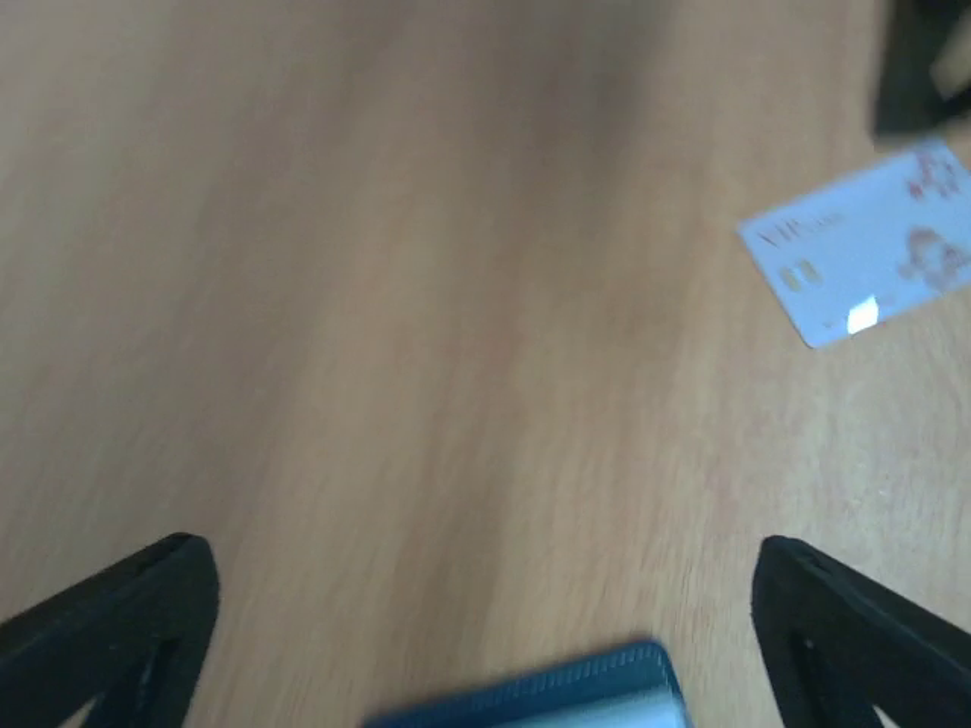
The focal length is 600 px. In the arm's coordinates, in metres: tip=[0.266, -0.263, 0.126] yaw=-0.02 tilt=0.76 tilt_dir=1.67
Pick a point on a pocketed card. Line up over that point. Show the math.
Pocketed card: at (871, 246)
Going straight down, the gripper lands at: (521, 557)
Offset right in the image ~ 0.130 m
Offset up in the image ~ 0.111 m
Image right, in the arm's axes = (cos(yaw), sin(yaw)) = (cos(-0.02), sin(-0.02)) = (1.000, -0.020)
Image up, in the arm's axes = (-sin(yaw), cos(yaw)) = (0.020, 1.000)
Move = offset right * image right + offset up * image up = 0.130 * (1.000, -0.020) + 0.111 * (0.020, 1.000) = (0.132, 0.108) m
Goal = tip + move = (0.266, -0.263) + (0.132, 0.108) = (0.398, -0.155) m
Length of the move = sqrt(0.132**2 + 0.108**2) = 0.171 m
Lined up before moving (within 0.02 m)? 0.171 >= 0.02, so no
